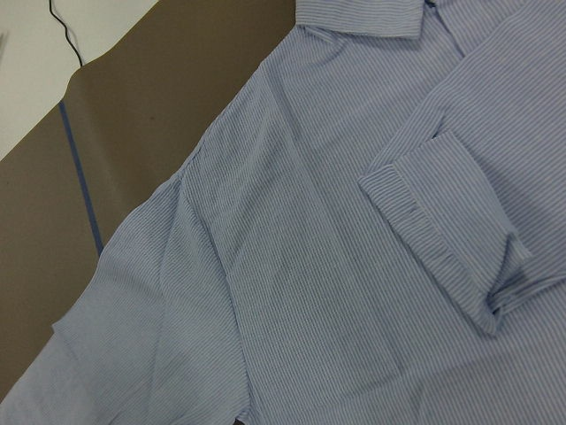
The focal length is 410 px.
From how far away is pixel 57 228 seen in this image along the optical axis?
18.76 inches

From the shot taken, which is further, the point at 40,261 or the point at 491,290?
the point at 40,261

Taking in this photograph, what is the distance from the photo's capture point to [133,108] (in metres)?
0.437

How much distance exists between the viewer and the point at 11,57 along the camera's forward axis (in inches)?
30.88

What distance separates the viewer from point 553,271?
0.767 feet

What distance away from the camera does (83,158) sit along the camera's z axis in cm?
46.8

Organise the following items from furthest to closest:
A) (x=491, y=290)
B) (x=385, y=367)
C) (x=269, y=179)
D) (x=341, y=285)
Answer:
(x=269, y=179)
(x=341, y=285)
(x=385, y=367)
(x=491, y=290)

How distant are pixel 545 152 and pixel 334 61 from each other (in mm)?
166

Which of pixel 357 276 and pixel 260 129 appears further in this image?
pixel 260 129

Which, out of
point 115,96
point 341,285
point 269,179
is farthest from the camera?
point 115,96

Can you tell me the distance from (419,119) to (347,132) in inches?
2.13

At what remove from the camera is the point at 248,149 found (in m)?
0.361

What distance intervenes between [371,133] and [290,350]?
177mm

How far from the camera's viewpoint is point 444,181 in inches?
10.69

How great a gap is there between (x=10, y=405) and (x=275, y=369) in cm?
37.1

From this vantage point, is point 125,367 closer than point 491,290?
No

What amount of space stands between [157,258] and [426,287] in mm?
251

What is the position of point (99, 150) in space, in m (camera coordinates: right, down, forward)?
(-0.206, -0.067, 0.456)

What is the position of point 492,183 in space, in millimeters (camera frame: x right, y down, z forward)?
(132, -17, 259)

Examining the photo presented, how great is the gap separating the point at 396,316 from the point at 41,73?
749 mm

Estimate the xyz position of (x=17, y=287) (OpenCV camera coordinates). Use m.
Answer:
(-0.329, 0.094, 0.503)

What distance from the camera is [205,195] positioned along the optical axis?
0.377 meters

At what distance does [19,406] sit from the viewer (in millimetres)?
470
